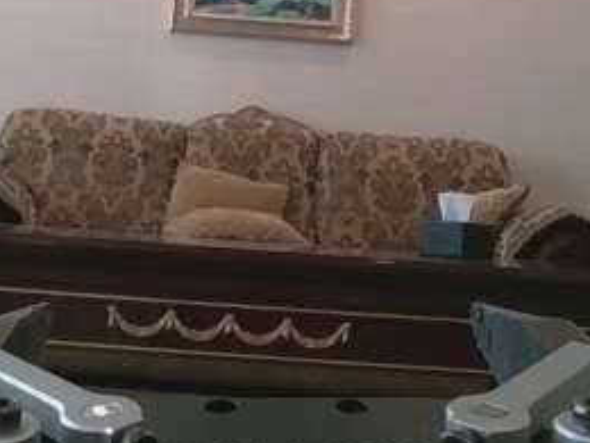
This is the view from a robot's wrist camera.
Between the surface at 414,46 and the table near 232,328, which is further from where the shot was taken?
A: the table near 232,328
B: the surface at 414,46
B

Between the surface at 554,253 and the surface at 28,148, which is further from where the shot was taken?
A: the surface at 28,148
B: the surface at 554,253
A

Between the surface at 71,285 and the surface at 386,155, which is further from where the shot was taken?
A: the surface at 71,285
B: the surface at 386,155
B

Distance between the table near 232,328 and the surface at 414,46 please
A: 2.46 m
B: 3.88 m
A

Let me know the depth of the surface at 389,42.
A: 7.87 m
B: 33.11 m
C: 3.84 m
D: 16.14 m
C

